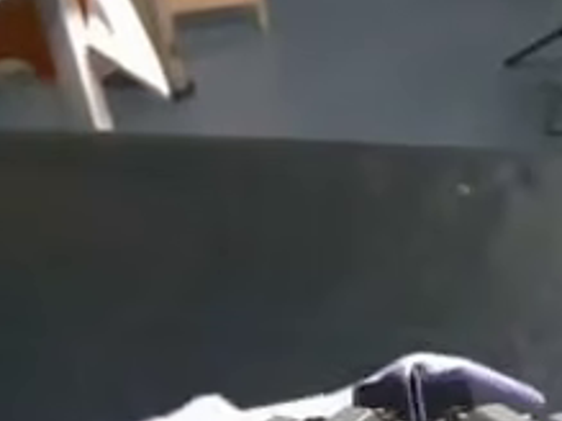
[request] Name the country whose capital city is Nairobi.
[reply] Kenya
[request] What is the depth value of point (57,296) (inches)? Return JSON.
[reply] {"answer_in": 17.1}
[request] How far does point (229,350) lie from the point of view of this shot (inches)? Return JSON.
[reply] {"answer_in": 15.0}
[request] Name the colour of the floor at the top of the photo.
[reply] Blue-grey
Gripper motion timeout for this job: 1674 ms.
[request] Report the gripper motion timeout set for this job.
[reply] The gripper motion timeout is 1674 ms.
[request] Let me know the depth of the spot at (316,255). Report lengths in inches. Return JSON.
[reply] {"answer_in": 16.7}
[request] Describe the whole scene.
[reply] A wide, dark, mostly bare surface fills the middle of the view, with a blue-grey floor beyond it. Light-coloured legs or frames stand on the floor at the upper left, partly in bright light. A white and purple shape, likely part of the gripper, shows at the bottom edge.
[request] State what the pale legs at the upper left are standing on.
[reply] The floor
